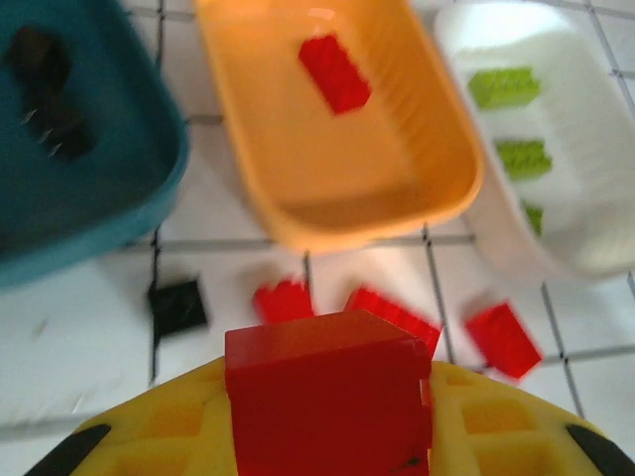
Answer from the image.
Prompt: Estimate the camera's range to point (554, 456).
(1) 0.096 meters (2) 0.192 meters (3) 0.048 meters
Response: (3) 0.048 meters

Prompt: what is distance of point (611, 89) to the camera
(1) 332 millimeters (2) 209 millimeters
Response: (1) 332 millimeters

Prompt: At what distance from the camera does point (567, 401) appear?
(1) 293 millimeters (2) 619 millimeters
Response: (1) 293 millimeters

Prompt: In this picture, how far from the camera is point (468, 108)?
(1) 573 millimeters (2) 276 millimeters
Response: (2) 276 millimeters

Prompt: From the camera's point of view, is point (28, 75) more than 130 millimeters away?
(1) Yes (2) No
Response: (1) Yes

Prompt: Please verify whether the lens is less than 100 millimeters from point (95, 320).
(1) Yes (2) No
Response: (2) No

